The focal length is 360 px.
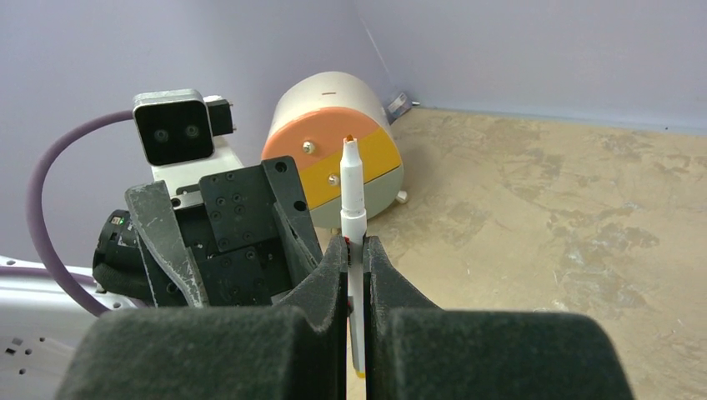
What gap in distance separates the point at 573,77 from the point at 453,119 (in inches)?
10.10

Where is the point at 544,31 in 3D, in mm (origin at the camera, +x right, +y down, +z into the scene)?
(287, -271, 555)

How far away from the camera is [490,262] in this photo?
0.515m

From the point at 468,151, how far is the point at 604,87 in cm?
23.8

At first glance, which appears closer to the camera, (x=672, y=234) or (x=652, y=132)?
(x=672, y=234)

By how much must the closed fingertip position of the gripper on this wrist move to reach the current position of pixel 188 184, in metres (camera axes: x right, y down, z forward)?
(-0.109, -0.029, 0.080)

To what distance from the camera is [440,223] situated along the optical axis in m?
0.612

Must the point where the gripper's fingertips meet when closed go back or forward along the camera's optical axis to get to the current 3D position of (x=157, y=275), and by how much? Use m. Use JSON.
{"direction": "forward", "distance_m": 0.048}

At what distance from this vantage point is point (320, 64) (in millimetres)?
804

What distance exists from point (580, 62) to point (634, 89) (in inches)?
3.41

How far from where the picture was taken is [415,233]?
625mm

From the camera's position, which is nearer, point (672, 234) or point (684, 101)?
point (672, 234)

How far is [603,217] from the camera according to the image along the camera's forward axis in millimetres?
475

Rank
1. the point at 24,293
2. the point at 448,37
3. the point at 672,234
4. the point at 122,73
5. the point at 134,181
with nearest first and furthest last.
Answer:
the point at 24,293 < the point at 672,234 < the point at 122,73 < the point at 134,181 < the point at 448,37

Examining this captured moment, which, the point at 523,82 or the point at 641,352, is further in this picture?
the point at 523,82

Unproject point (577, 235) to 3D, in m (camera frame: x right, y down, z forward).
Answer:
(0.290, 0.041, 0.476)

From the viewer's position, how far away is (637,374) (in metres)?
0.352

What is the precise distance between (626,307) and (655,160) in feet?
0.753

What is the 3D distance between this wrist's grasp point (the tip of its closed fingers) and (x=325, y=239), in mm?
595

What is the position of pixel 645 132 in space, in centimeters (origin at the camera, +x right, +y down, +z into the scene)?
(42.2, -10.6, 52.5)

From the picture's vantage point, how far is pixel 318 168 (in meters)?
0.600

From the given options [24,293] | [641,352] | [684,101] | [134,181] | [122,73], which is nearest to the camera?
[24,293]

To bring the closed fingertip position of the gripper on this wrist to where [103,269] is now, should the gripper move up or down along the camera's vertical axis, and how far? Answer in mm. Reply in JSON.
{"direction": "down", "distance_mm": 32}

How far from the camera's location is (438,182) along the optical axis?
0.679 m

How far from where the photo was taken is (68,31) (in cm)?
54.3

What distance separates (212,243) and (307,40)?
2.191 feet

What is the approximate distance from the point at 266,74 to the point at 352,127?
290mm
